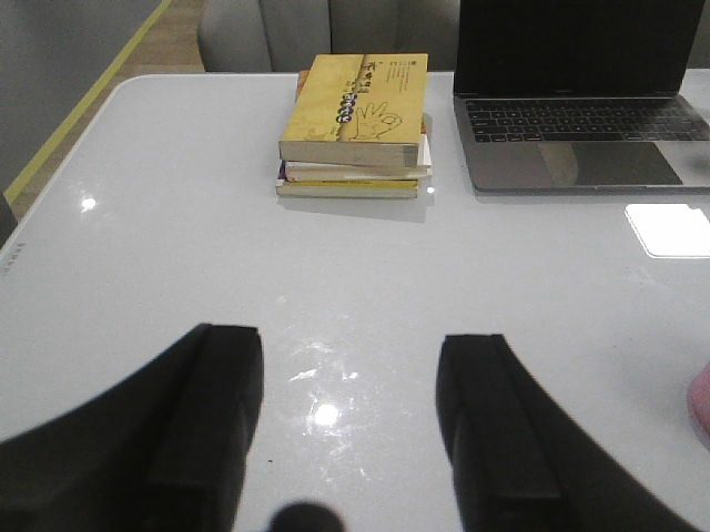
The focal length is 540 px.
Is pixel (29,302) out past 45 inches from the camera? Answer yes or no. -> no
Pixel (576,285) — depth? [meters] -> roughly 0.489 meters
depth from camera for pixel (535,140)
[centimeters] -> roughly 65.0 centimeters
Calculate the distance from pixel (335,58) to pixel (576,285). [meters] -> roughly 0.415 meters
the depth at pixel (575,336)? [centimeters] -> roughly 44.6 centimeters
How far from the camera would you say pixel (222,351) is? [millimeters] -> roughly 104 millimeters
